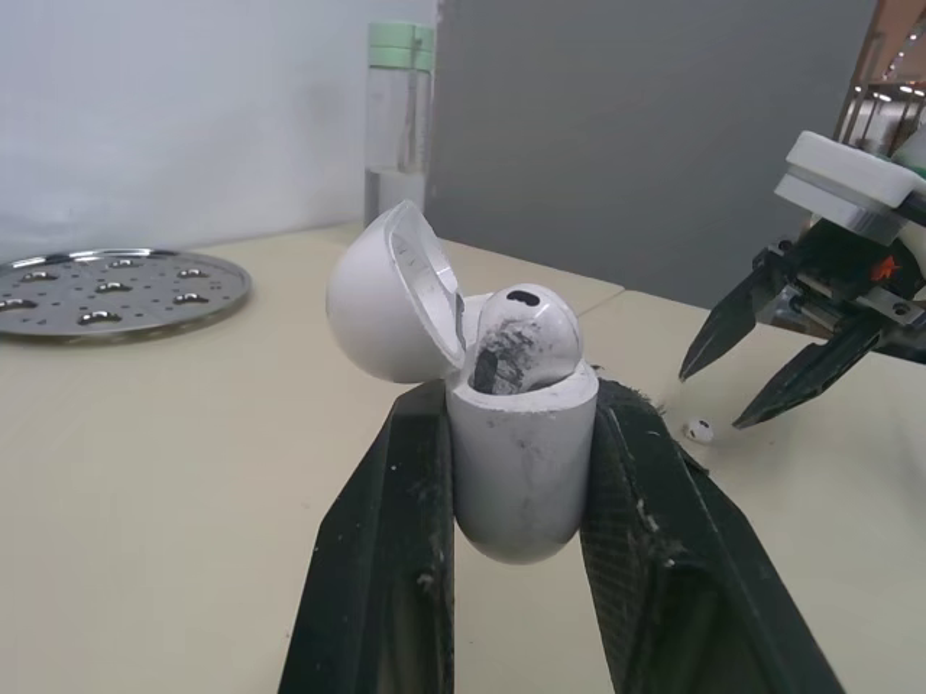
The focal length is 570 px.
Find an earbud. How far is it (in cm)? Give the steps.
Location: (528, 339)
Endpoints: (526, 285), (526, 391)
Size in the image = 391 - 285 = 106 px
Actual size: about 1.4 cm
Depth = focal length * actual size / size in the image = 570 * 1.4 / 106 = 7.5 cm
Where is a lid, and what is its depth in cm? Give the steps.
Location: (394, 300)
Endpoints: (361, 236), (430, 379)
Size in the image = sqrt((430 - 361)^2 + (379 - 236)^2) = 159 px
Actual size: about 2.2 cm
Depth = focal length * actual size / size in the image = 570 * 2.2 / 159 = 7.9 cm
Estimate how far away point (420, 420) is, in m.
0.075
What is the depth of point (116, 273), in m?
0.483
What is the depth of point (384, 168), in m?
0.666
